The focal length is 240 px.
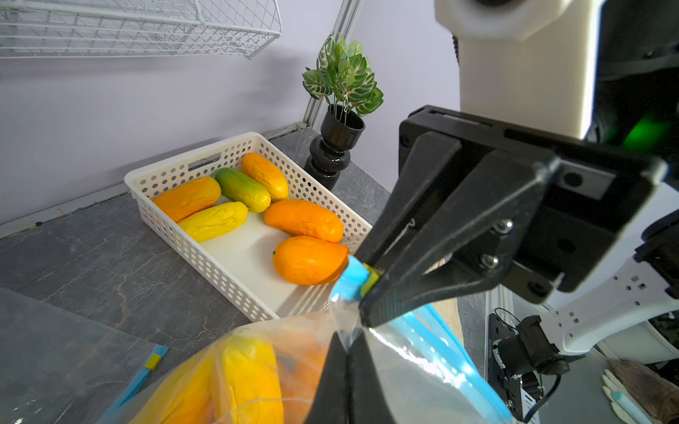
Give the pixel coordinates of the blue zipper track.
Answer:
[434,340]

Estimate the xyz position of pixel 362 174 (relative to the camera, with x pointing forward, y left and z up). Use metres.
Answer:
(0.751, -0.062, 0.103)

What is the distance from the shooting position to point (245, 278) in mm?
391

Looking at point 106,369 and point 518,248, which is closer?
point 518,248

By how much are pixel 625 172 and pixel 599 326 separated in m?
0.427

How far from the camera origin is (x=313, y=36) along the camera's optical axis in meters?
0.614

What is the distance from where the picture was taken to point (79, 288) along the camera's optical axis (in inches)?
11.72

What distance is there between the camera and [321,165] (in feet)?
1.843

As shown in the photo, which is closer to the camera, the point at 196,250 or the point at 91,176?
the point at 196,250

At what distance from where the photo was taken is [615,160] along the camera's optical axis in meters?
0.079

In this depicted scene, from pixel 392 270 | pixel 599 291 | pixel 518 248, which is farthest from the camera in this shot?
pixel 599 291

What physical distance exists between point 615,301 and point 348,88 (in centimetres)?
50.5

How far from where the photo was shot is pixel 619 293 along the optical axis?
33.2cm

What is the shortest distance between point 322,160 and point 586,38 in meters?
0.499

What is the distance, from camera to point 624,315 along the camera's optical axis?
325 mm

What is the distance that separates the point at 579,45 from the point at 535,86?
1.7cm

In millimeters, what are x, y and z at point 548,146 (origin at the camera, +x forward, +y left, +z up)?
(93, -80, 23)

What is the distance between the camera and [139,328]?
29.9 centimetres
